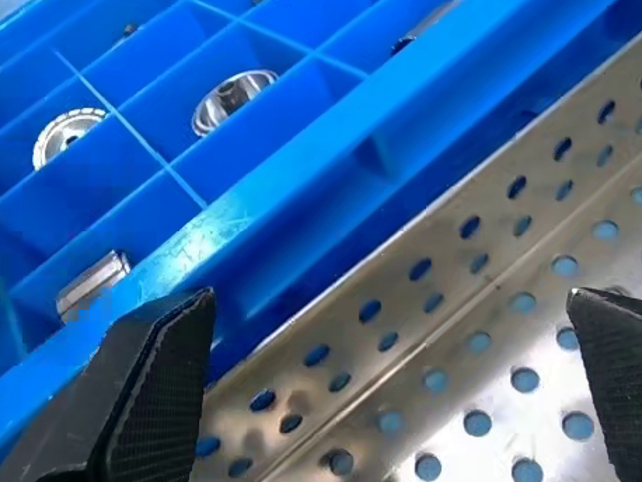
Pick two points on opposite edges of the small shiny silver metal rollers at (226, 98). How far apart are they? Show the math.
Real span ≈ 2.9 cm
Edges: (193, 126), (261, 70)
Span in the image = sqrt((261 - 193)^2 + (126 - 70)^2) = 88 px
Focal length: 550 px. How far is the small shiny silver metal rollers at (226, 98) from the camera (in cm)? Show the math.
Distance from the camera = focal length * real span / span in the image = 550 * 2.9 / 88 = 18.1 cm
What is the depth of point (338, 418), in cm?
13.7
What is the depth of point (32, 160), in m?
0.209
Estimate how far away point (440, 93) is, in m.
0.112
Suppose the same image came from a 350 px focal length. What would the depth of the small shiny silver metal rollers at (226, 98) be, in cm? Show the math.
Distance from the camera = focal length * real span / span in the image = 350 * 2.9 / 88 = 11.5 cm
